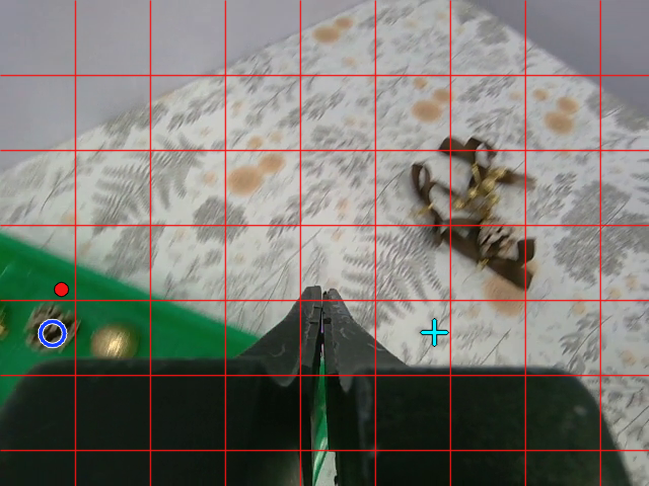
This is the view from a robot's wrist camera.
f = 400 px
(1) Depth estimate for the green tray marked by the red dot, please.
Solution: 38.3 centimetres
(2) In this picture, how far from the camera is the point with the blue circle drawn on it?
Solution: 33.9 centimetres
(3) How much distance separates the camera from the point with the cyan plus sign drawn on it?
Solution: 39.1 centimetres
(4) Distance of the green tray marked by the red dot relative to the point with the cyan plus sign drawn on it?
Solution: 36.9 centimetres
